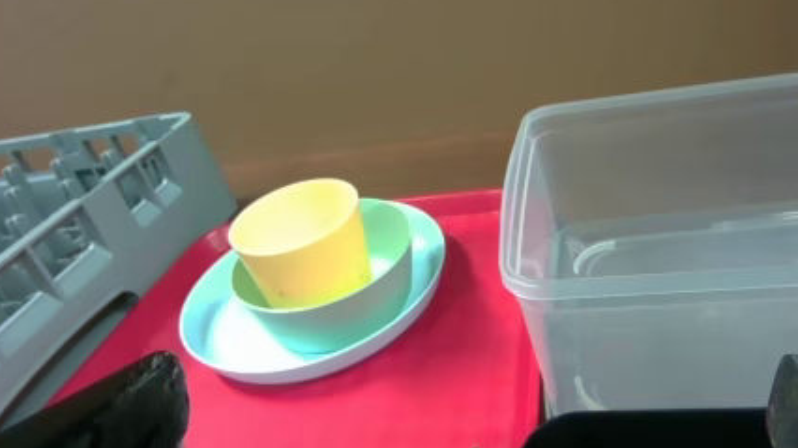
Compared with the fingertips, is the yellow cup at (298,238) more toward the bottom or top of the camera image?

The yellow cup at (298,238) is nearer the top of the camera image than the fingertips.

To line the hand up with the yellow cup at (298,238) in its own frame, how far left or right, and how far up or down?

The alignment correction needed for the yellow cup at (298,238) in the gripper's own frame is 10.4 cm to the left and 11.4 cm down.

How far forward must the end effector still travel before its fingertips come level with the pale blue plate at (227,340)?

It's 23.9 cm.

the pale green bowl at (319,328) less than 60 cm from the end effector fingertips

Yes

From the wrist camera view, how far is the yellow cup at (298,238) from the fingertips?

Distance is 27.2 cm.

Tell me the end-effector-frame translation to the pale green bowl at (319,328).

Go 9.1 cm to the left, 16.0 cm down and 20.2 cm forward.

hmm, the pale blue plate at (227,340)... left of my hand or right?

My answer: left.

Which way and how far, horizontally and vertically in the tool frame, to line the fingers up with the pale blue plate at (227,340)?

The in-plane displacement from the gripper axis to the pale blue plate at (227,340) amounts to 16.6 cm to the left and 20.2 cm down.

